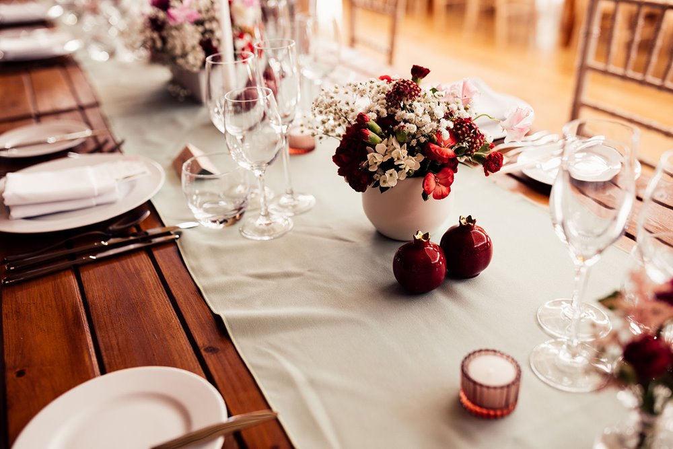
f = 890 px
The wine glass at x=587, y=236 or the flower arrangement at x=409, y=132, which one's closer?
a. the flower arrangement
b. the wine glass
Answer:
b
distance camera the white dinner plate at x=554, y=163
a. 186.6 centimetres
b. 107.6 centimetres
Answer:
b
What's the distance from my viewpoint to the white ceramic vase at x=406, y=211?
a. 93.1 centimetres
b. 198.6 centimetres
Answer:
a
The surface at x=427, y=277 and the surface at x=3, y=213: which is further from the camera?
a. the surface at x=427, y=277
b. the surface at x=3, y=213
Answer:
b
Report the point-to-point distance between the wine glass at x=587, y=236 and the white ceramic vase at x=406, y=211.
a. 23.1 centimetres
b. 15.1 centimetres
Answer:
a
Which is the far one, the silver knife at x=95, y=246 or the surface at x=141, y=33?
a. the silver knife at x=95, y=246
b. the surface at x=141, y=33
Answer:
b
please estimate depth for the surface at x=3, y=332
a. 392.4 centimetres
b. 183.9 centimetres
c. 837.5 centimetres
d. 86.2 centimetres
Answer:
d
